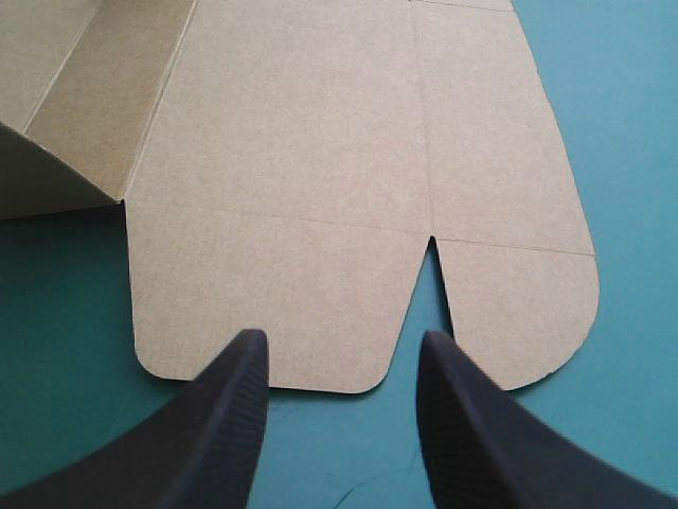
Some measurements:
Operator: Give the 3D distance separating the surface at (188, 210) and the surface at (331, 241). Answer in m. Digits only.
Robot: 0.088
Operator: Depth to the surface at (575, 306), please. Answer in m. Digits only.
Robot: 0.296
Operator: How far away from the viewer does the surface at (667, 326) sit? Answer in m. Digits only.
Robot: 0.294
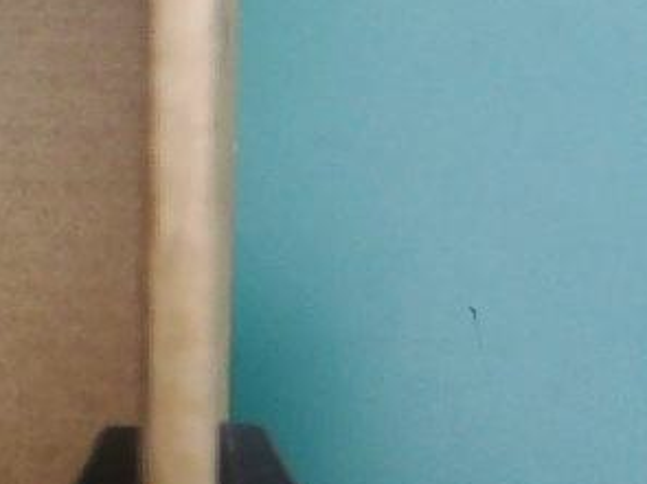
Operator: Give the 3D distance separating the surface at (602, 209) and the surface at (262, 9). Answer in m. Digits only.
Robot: 0.127
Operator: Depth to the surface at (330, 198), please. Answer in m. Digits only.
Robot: 0.348
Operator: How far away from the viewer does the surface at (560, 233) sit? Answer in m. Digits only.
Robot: 0.340
